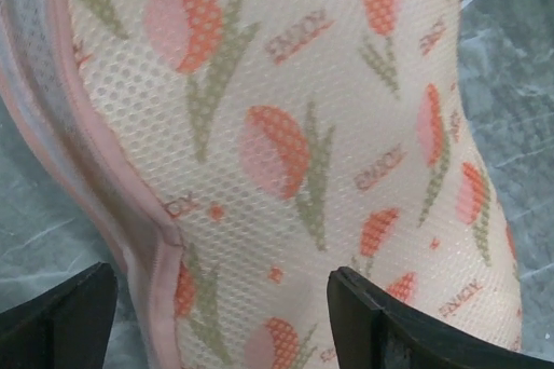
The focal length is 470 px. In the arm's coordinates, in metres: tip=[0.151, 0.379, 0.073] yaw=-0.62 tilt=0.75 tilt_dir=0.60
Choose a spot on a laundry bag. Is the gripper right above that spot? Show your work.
Laundry bag: pixel (232, 92)
Where the gripper would land: (216, 272)
Error right in the image ≈ 0.002 m
Error up in the image ≈ 0.057 m
Image right, in the arm's axes = (cos(yaw), sin(yaw)) = (cos(-0.62), sin(-0.62)) = (0.814, -0.581)
Image up, in the arm's axes = (-sin(yaw), cos(yaw)) = (0.581, 0.814)
Move = error right * image right + error up * image up = 0.002 * (0.814, -0.581) + 0.057 * (0.581, 0.814) = (0.035, 0.045) m
New position = tip + move = (0.151, 0.379) + (0.035, 0.045) = (0.186, 0.424) m
Distance to move = sqrt(0.035^2 + 0.045^2) = 0.057 m
Lined up (within 0.02 m)? 0.057 >= 0.02, so no
